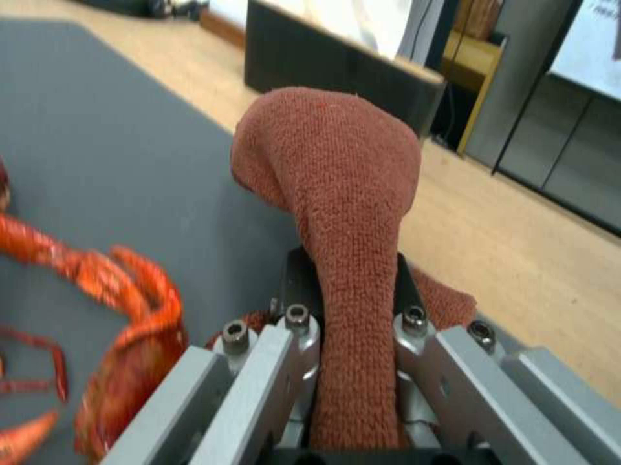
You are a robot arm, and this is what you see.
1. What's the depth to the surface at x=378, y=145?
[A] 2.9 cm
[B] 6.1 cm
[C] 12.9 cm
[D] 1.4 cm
[C] 12.9 cm
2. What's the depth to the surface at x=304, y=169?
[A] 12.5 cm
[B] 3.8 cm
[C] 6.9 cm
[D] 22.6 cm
[A] 12.5 cm
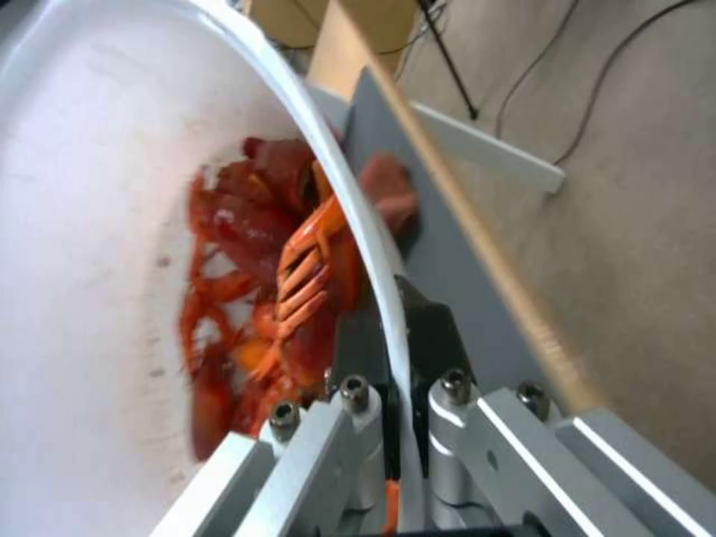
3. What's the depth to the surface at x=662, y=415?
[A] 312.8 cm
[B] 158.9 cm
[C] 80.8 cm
[C] 80.8 cm
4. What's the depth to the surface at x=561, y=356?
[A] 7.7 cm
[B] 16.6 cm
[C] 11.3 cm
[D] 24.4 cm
[D] 24.4 cm
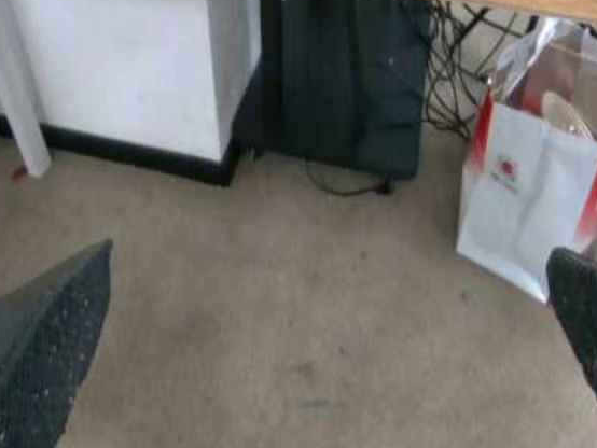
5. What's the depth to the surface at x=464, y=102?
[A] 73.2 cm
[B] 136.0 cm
[B] 136.0 cm
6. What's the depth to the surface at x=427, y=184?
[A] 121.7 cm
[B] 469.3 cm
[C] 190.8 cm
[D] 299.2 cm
[A] 121.7 cm
